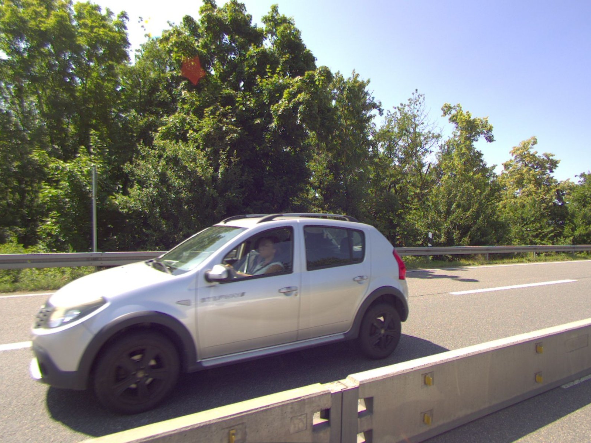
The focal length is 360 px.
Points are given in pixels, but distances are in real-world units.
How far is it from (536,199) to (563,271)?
63.2 feet

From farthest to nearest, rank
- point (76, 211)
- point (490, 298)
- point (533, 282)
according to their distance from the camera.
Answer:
point (76, 211), point (533, 282), point (490, 298)

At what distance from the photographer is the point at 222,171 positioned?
1330 centimetres

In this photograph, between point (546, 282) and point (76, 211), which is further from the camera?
point (76, 211)

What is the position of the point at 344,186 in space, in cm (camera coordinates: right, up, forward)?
(241, 162, 1795)

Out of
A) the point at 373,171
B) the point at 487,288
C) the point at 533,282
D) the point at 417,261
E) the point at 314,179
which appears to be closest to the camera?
the point at 417,261

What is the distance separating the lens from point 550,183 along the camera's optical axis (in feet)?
97.6

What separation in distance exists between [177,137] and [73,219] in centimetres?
487

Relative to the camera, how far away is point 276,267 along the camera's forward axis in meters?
3.68

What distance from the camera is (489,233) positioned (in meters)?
20.7

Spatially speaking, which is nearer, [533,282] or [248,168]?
[533,282]

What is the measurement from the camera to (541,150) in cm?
3146

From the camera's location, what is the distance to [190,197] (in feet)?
43.9

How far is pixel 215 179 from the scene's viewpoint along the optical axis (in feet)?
43.8

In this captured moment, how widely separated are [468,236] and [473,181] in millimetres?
5955

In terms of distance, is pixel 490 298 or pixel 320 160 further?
pixel 320 160

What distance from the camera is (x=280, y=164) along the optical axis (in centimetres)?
1663

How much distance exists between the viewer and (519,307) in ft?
22.7

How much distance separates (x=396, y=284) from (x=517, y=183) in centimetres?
3201

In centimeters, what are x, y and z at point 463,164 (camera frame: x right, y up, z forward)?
(1126, 372, 2477)

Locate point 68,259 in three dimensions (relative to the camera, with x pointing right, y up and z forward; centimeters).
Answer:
(-531, -86, 837)

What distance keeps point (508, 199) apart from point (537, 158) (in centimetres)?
399

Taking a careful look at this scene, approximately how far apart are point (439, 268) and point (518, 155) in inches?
1278
